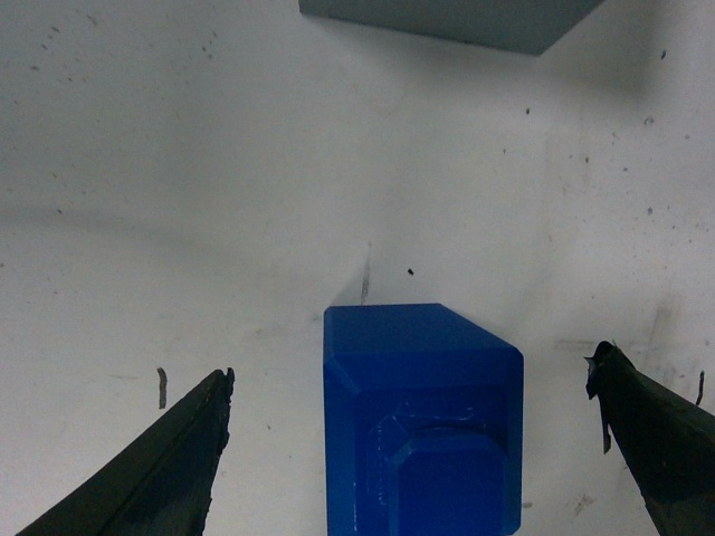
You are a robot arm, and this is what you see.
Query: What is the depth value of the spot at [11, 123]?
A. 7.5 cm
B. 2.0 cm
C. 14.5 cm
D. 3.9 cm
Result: C
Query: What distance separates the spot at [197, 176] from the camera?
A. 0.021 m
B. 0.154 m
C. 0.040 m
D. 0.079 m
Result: B
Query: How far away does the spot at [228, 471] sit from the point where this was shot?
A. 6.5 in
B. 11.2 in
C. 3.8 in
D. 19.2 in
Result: A
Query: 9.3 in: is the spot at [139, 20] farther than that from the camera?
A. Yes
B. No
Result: B
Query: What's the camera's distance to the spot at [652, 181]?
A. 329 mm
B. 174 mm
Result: B
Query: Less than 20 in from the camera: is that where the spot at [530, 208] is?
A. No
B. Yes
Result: B
